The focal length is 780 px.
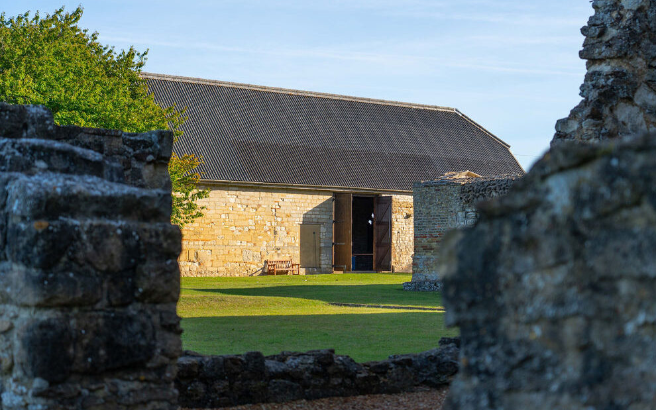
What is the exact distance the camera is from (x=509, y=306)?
2323mm

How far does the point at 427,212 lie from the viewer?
22451mm

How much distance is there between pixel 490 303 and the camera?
2362mm

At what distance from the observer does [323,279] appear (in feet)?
88.9

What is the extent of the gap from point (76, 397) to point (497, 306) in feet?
9.01

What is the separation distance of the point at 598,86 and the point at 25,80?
537 inches

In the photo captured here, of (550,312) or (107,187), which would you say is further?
(107,187)

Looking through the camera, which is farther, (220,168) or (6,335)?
(220,168)

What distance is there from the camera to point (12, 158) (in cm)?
454

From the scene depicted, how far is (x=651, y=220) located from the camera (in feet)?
6.82

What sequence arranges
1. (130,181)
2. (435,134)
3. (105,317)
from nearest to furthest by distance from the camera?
(105,317) → (130,181) → (435,134)

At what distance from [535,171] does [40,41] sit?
68.7ft

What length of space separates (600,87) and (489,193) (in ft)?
43.7

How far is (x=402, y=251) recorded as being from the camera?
33.7m

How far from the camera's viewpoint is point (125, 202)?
4509mm

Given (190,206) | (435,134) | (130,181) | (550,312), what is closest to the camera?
(550,312)

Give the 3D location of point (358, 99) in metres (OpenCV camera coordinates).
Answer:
(1.55, -5.29, 39.08)

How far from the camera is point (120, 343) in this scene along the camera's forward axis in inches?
171

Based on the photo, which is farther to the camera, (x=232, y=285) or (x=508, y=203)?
(x=232, y=285)

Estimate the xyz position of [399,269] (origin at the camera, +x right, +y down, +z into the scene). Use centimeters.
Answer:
(311, 280, 3397)

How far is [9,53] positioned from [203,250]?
11.0 m

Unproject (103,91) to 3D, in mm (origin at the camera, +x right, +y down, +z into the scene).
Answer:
(-5741, -2918, 19934)

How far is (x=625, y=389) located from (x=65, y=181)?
130 inches
